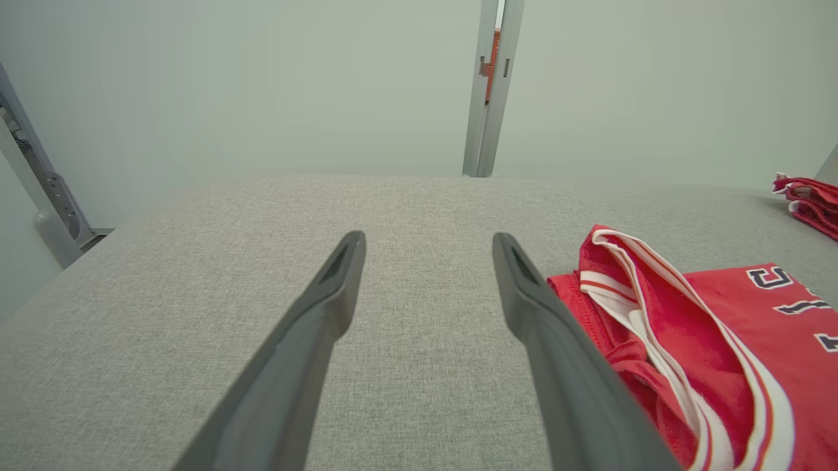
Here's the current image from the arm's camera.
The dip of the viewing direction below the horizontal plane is 36°.
